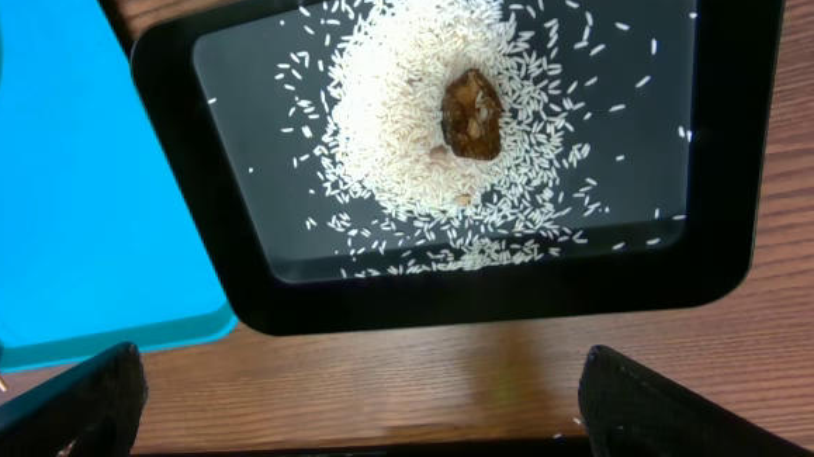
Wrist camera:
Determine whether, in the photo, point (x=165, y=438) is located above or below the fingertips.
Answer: below
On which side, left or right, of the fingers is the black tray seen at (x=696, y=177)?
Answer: right
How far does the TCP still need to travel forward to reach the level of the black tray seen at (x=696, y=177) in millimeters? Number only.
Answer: 144
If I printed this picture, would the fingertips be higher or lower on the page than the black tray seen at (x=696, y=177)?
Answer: lower
